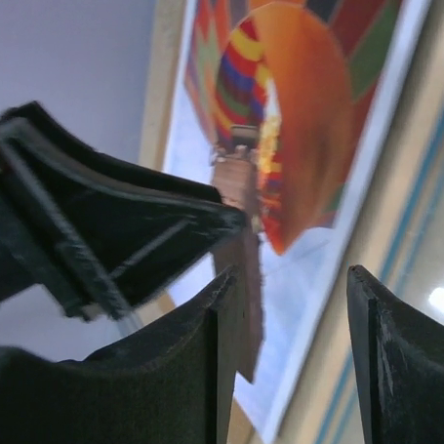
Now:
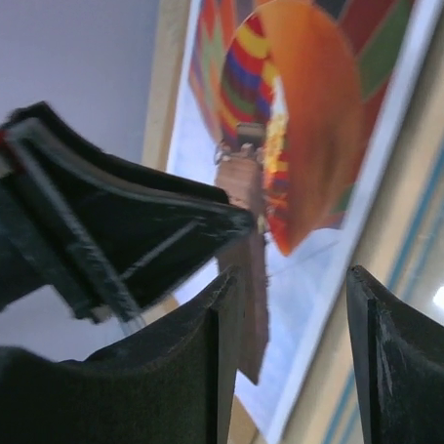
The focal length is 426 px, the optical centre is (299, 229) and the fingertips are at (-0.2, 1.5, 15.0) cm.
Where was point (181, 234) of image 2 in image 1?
[172, 233]
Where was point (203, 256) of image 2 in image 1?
[194, 254]
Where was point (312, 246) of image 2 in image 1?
[306, 245]
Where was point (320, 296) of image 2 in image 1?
[313, 294]
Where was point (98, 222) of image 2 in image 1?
[86, 220]
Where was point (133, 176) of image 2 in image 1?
[123, 175]
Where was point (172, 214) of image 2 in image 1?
[162, 212]
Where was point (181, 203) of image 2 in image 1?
[171, 202]
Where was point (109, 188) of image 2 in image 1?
[98, 187]
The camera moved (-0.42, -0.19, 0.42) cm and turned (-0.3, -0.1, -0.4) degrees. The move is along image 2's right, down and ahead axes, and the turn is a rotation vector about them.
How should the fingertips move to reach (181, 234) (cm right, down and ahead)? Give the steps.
In image 1: (172, 233)
Lens distortion: small
With the camera's turn undone = (172, 233) rotated by (0.3, 0.1, 0.4) degrees = (173, 230)
Disparity in x = 173 - 181 = -8 px, too small to triangulate
Depth ≈ 22.3 cm
Right of the camera = (x - centre x) * depth / focal length = (181 - 299) * 22.3 / 426 = -6.2 cm
Down from the camera = (y - centre y) * depth / focal length = (234 - 229) * 22.3 / 426 = 0.3 cm
Offset = (right, down, depth) - fingertips = (-6.2, 0.3, 22.3) - (-0.2, 1.5, 15.0) = (-6.0, -1.2, 7.3) cm
If I closed now, would that point be between the fingertips? no
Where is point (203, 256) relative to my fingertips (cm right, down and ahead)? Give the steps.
In image 1: (194, 254)
Lens distortion: small
With the camera's turn undone = (194, 254) rotated by (0.3, 0.1, 0.4) degrees = (195, 251)
Disparity in x = 195 - 203 = -8 px, too small to triangulate
Depth ≈ 23.5 cm
Right of the camera = (x - centre x) * depth / focal length = (203 - 299) * 23.5 / 426 = -5.3 cm
Down from the camera = (y - centre y) * depth / focal length = (256 - 229) * 23.5 / 426 = 1.5 cm
Offset = (right, down, depth) - fingertips = (-5.3, 1.5, 23.5) - (-0.2, 1.5, 15.0) = (-5.1, 0.0, 8.5) cm
If I closed now, would that point be between the fingertips? no
